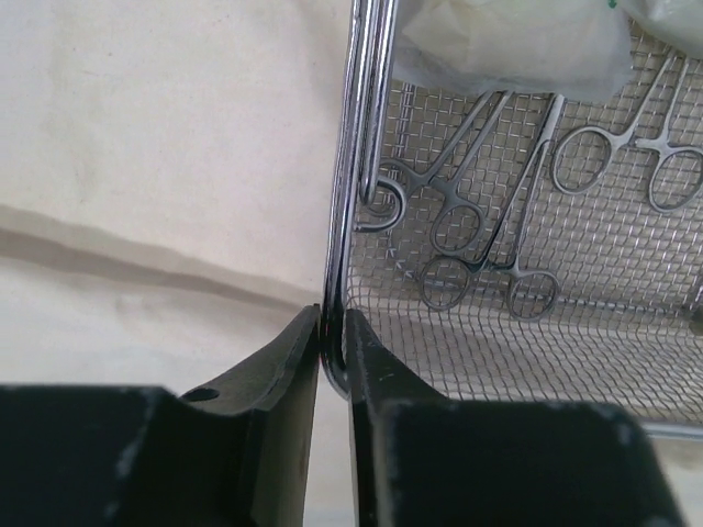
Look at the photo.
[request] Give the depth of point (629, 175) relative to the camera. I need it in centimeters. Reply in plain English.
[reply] The camera sees point (629, 175) at a depth of 18.4 cm.
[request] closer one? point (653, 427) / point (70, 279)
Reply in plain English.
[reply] Depth-wise, of point (653, 427) and point (70, 279), the nearer is point (653, 427).
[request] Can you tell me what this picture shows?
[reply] A black gripper is at the rim of a wire mesh basket holding scissor-handled metal instruments and whitish plastic-wrapped bundles, all on a pale cloth-like surface.
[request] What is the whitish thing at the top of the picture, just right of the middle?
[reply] It looks like a bundle of something pale wrapped in cloudy, see-through plastic.
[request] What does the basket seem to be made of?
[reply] Metal wire mesh
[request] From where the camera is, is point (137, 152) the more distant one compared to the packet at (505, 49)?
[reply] yes
